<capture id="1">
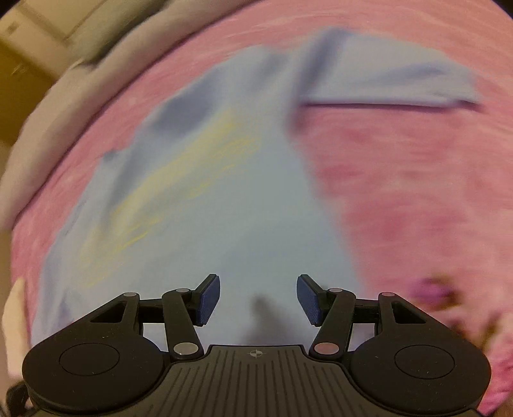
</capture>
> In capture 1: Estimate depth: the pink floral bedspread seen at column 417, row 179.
159 mm
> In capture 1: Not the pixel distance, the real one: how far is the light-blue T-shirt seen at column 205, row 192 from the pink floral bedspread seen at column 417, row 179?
198 mm
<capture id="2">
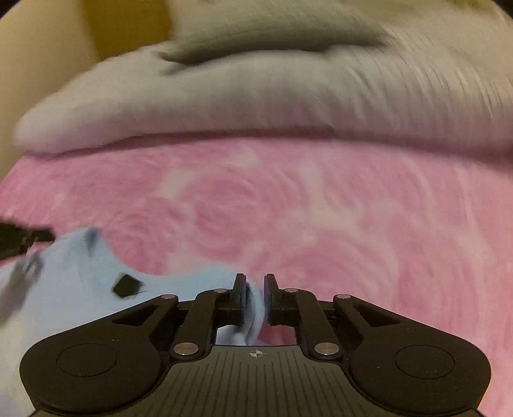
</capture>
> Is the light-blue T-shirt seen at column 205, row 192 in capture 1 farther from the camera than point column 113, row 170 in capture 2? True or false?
false
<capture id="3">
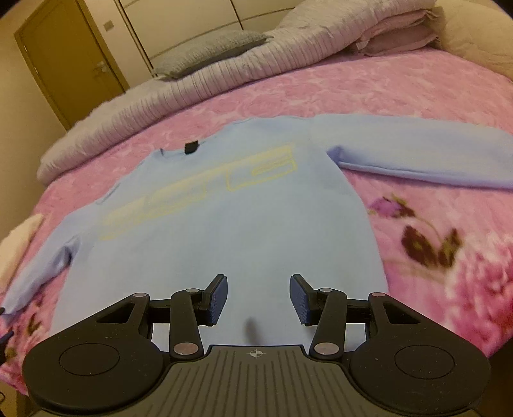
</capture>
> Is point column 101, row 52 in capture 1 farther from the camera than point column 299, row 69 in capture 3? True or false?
false
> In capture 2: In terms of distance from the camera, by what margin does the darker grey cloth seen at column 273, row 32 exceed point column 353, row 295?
123 mm
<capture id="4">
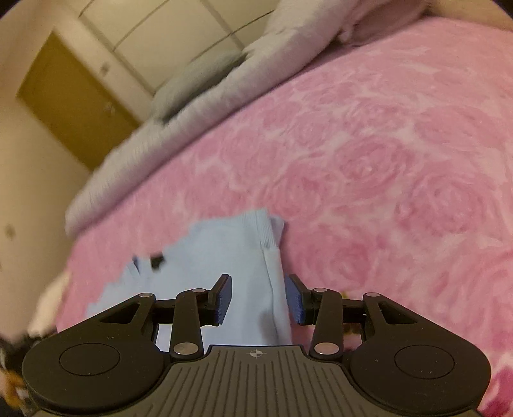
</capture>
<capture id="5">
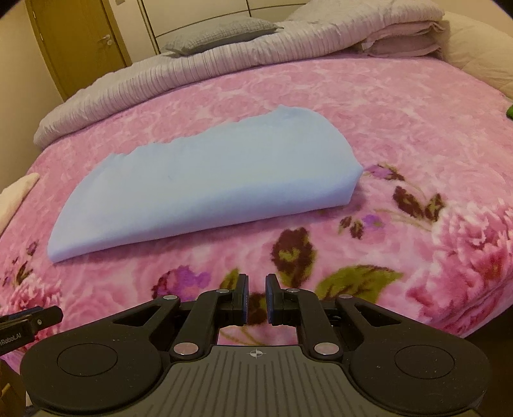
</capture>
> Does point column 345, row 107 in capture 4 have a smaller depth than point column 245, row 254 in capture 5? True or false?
false
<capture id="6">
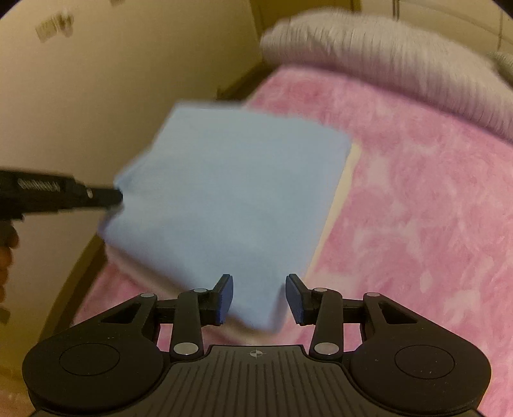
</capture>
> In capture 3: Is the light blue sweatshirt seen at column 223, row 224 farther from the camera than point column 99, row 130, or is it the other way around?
point column 99, row 130
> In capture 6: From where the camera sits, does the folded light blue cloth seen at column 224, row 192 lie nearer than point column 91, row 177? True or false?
true
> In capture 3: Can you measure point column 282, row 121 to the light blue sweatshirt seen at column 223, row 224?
257 mm
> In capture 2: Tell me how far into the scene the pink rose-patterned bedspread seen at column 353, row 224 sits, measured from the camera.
186 mm
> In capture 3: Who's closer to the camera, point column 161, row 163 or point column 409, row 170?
point column 409, row 170
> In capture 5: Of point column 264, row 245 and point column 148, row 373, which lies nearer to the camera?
point column 148, row 373
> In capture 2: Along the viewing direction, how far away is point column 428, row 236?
165 mm
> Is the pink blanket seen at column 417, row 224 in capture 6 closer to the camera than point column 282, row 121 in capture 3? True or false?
true
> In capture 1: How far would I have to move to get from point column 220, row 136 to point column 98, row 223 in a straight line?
233 mm
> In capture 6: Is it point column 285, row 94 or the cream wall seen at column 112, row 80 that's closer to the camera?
point column 285, row 94
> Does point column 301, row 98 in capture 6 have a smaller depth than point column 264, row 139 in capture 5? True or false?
false
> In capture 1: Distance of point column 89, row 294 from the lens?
269 mm
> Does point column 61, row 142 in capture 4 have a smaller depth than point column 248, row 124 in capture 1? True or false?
false
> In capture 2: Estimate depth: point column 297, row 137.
268 mm
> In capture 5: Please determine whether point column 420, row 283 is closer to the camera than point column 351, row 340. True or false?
false
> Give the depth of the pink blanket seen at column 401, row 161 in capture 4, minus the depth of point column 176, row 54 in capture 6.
-720 mm
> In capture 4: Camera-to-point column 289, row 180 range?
341 mm
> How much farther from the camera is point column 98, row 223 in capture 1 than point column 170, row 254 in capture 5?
63 mm
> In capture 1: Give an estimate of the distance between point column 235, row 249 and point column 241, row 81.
217 mm
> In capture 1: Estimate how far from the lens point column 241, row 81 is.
270 mm
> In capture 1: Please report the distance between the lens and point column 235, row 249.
207 mm
